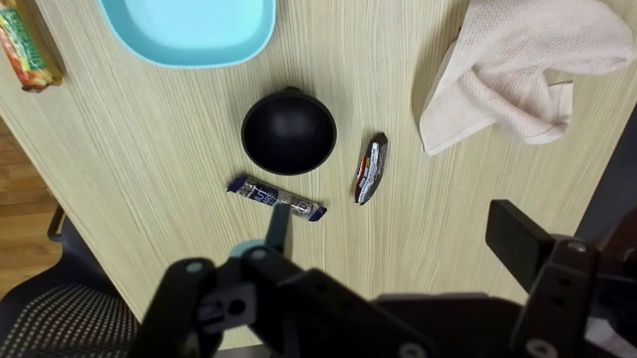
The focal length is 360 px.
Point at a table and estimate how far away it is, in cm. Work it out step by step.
Location: (149, 148)
Edge pixels: (30, 158), (608, 158)
Span in the image = 608 − 30 = 578 px
Actual span ≈ 91.0 cm
Distance = focal length × actual span ÷ span in the image = 360 × 91.0 ÷ 578 = 56.7 cm
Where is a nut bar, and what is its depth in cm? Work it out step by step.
Location: (262, 191)
Edge pixels: (231, 181), (323, 214)
Span in the image = √((323 − 231)² + (214 − 181)²) = 98 px
Actual span ≈ 16.2 cm
Distance = focal length × actual span ÷ span in the image = 360 × 16.2 ÷ 98 = 59.5 cm
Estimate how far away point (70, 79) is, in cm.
45.6
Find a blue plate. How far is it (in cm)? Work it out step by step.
Location: (194, 30)
Edge pixels: (114, 34), (272, 34)
Span in the image = 272 − 114 = 158 px
Actual span ≈ 17.4 cm
Distance = focal length × actual span ÷ span in the image = 360 × 17.4 ÷ 158 = 39.6 cm
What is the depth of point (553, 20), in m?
0.455
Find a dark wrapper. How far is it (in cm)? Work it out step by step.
Location: (371, 169)
Edge pixels: (356, 203), (386, 136)
Span in the image = √((386 − 356)² + (203 − 136)²) = 73 px
Actual span ≈ 12.1 cm
Distance = focal length × actual span ÷ span in the image = 360 × 12.1 ÷ 73 = 59.7 cm
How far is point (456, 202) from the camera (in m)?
0.647
